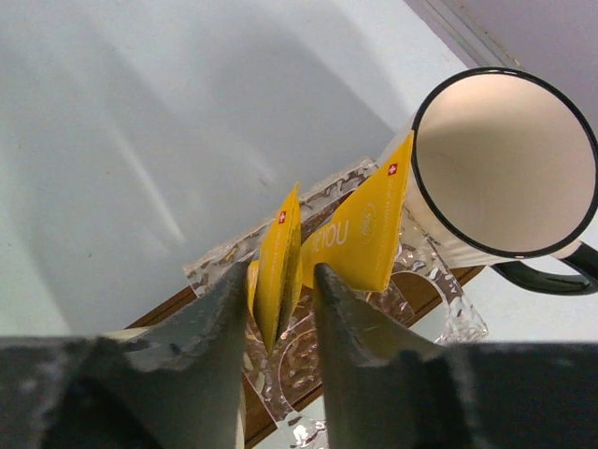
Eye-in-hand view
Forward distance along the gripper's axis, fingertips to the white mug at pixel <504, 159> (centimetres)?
7.9 cm

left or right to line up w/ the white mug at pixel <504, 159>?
Right

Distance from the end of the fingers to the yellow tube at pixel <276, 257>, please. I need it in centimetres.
4.1 cm

